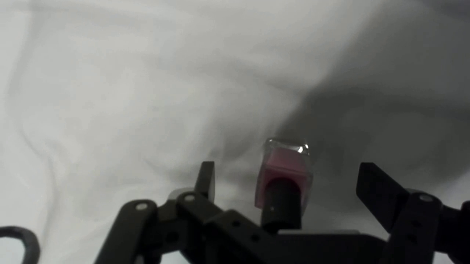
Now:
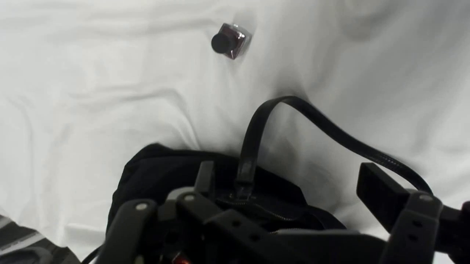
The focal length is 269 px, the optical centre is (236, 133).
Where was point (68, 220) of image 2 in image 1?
out of view
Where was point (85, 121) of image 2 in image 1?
hidden
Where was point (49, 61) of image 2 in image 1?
[122, 102]
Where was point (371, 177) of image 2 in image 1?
on the gripper
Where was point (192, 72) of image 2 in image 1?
hidden
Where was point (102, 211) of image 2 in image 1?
out of view
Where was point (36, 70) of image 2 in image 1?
[90, 111]
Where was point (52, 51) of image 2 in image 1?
[135, 87]
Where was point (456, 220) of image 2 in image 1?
on the gripper
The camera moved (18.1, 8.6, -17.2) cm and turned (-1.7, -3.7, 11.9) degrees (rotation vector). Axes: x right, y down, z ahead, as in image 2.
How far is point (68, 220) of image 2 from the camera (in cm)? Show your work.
Match in image 1: out of view, so can't triangulate
Depth ≈ 44.4 cm
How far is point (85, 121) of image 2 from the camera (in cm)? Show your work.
Match in image 1: hidden, so can't triangulate
Depth ≈ 38.4 cm
